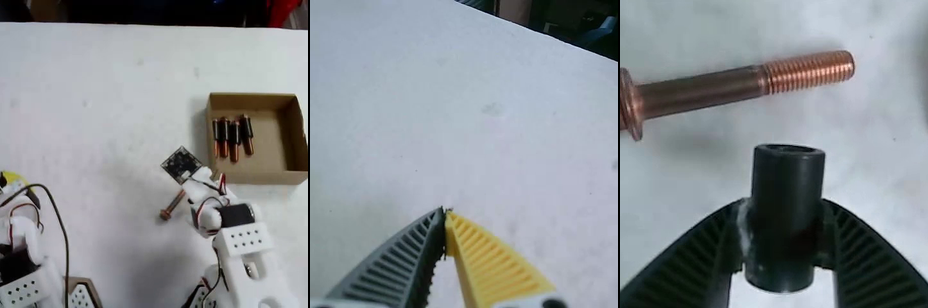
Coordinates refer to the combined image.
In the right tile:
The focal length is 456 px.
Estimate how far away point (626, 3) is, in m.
0.137
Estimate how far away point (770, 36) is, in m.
0.146
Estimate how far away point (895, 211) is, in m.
0.160
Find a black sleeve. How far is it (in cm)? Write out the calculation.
Location: (788, 170)
Edge pixels: (737, 217), (821, 219)
Span in the image = √((821 − 737)² + (219 − 217)²) = 84 px
Real span ≈ 2.3 cm
Depth = focal length × real span ÷ span in the image = 456 × 2.3 ÷ 84 = 12.5 cm
